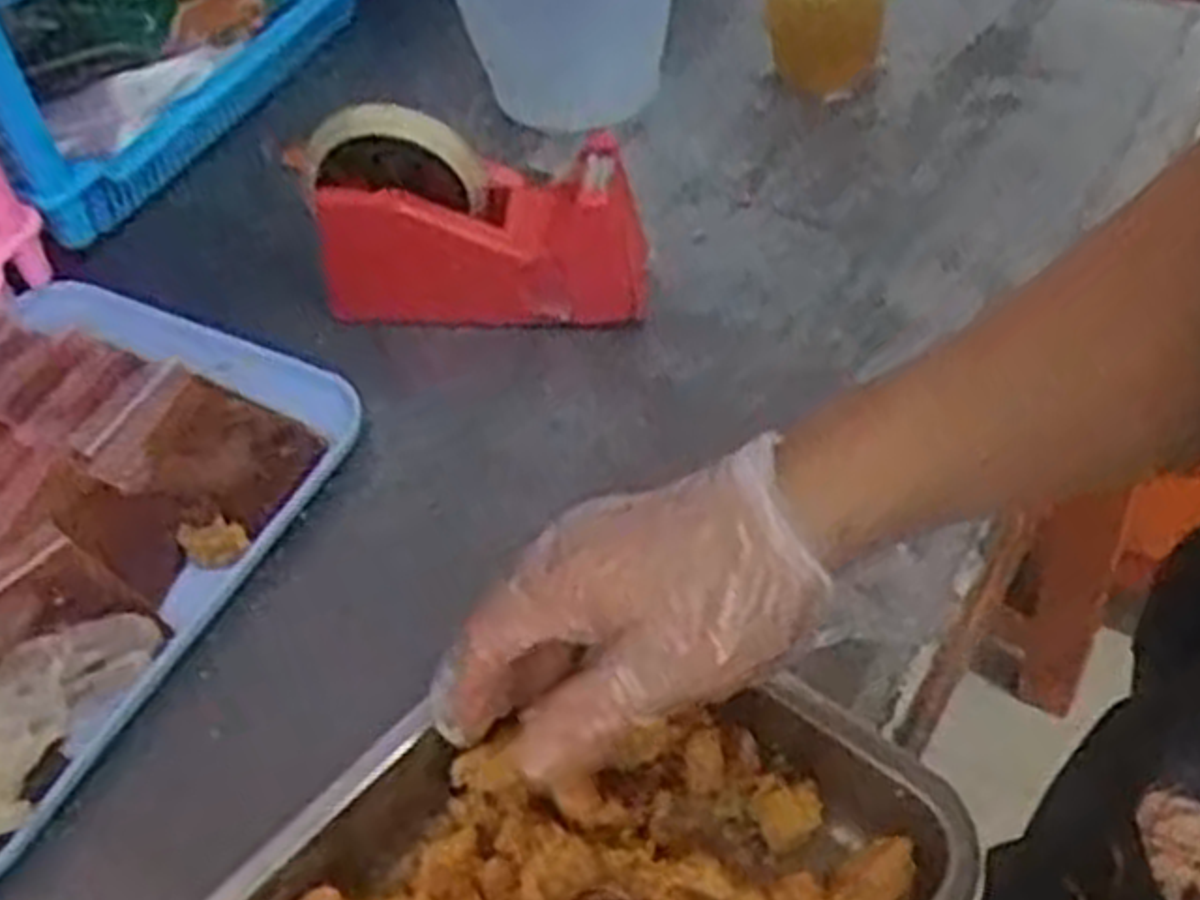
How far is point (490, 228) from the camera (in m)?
0.708
